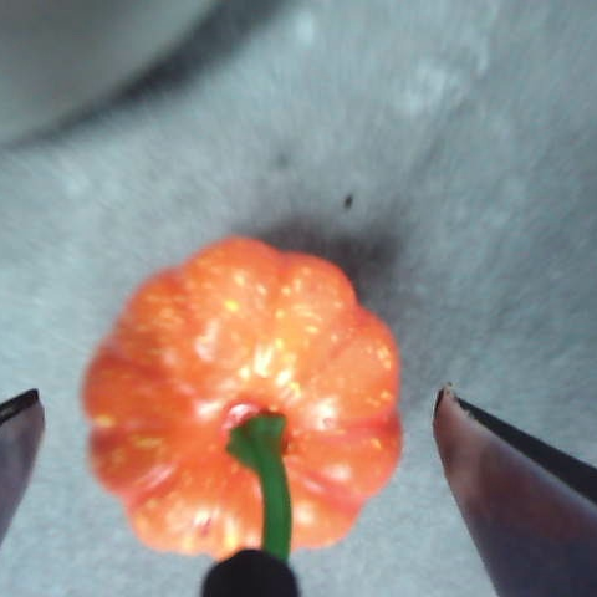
Give the vertical distance between the gripper's pointing direction and the orange pumpkin @ [249, 330] in the hand-mounted camera view.
Answer:
Up by 1.9 cm.
How far does the orange pumpkin @ [249, 330] sit to either side of the jaws?
Answer:
Right by 0.2 cm.
